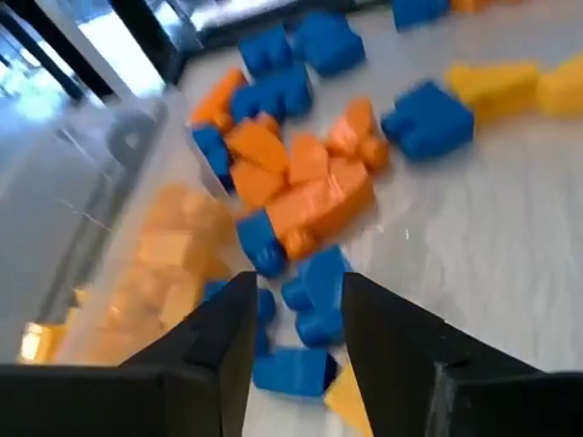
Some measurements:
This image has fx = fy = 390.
The physical width of the orange block at (309,163) comes out to 4 cm.
The breadth of the blue block at (426,126) is about 6 cm.
In the real scene, the yellow block at (494,89) and the blue block at (426,126) are separated by 6 cm, point to point.
The estimated width of the yellow block at (494,89) is 6 cm.
The camera sees the blue block at (426,126) at a depth of 34 cm.
Measured from the camera, the orange block at (309,163) is 37 cm away.
